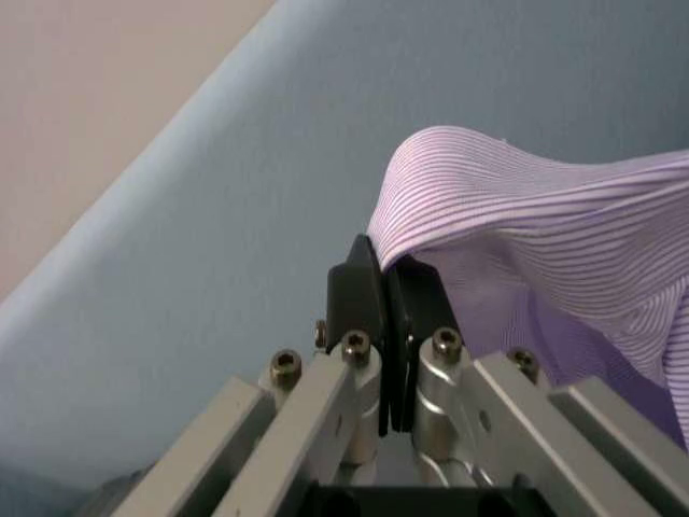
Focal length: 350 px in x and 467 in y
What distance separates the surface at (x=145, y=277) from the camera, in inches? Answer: Its depth is about 21.4 in.
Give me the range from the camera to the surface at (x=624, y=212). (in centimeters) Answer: 11.7 cm or so.
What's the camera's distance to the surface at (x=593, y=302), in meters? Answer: 0.135 m from the camera.
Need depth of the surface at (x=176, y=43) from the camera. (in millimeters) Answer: Approximately 454 mm.
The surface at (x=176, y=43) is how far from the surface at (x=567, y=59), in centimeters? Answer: roughly 48.5 cm
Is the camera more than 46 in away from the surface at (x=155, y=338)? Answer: Nope.
